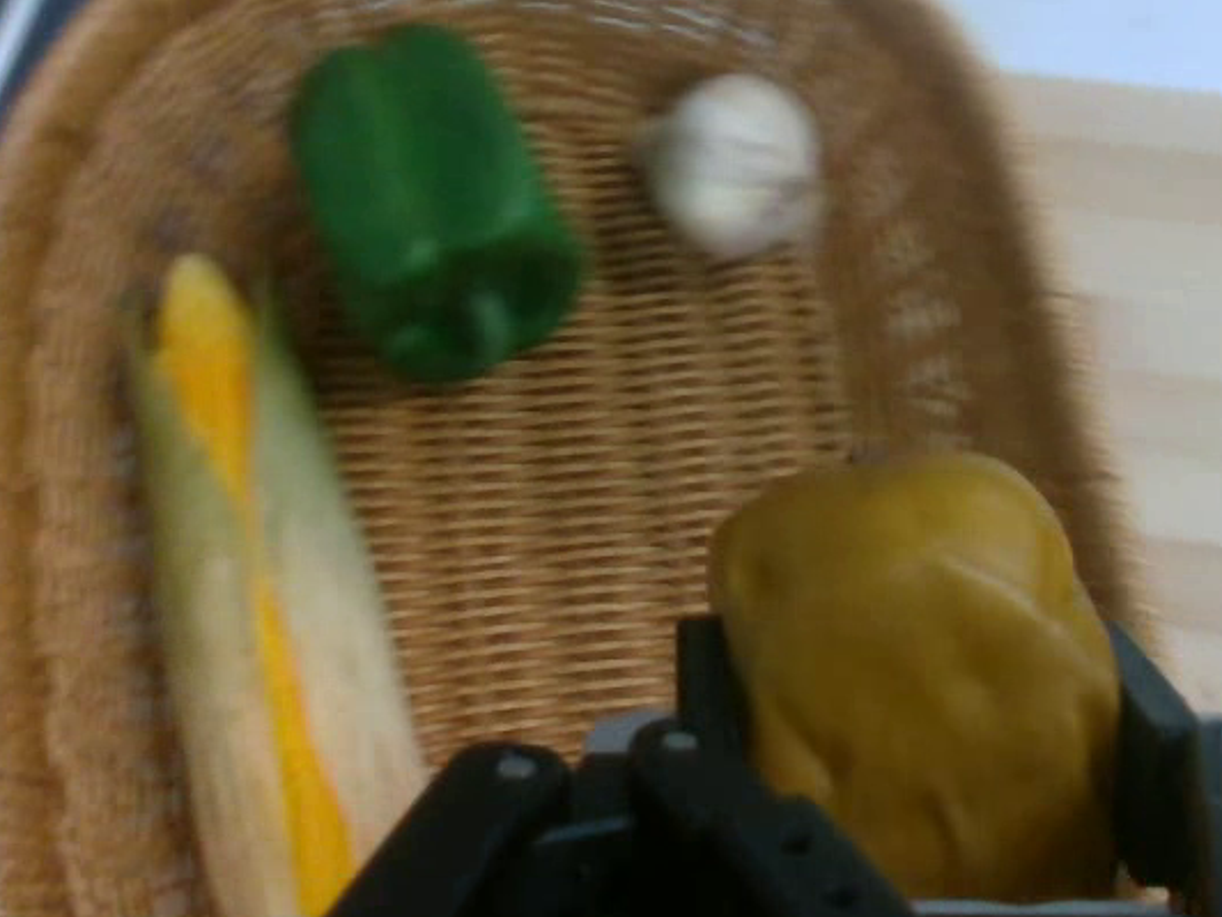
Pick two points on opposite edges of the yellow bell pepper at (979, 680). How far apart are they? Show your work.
Physical span ≈ 4.0 cm
Edges: (753, 714), (1112, 661)
Apparent span = √((1112 - 753)² + (714 - 661)²) = 363 px
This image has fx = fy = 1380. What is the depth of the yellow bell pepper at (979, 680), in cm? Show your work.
Distance = focal length × physical span / apparent span = 1380 × 4.0 / 363 = 15.2 cm
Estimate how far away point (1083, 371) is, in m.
0.33
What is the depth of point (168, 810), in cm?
34.3
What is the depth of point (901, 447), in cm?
38.3
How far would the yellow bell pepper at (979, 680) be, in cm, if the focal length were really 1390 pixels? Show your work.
Distance = focal length × physical span / apparent span = 1390 × 4.0 / 363 = 15.3 cm
